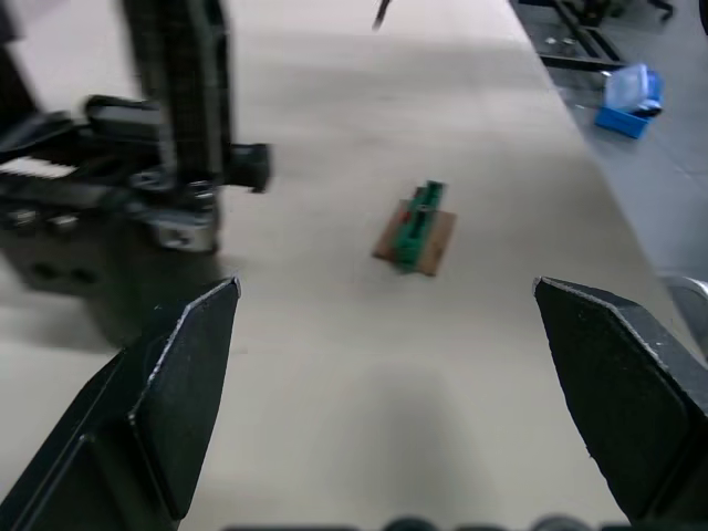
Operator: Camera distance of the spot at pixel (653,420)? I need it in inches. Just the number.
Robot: 2.5
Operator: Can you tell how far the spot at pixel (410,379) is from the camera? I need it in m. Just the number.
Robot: 0.145
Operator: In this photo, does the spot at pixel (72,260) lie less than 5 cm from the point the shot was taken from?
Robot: No.
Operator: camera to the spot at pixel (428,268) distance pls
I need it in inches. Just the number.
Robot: 7.1
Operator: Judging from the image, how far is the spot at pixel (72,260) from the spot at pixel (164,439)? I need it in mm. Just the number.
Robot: 67
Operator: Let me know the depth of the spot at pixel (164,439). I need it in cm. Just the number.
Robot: 6.3
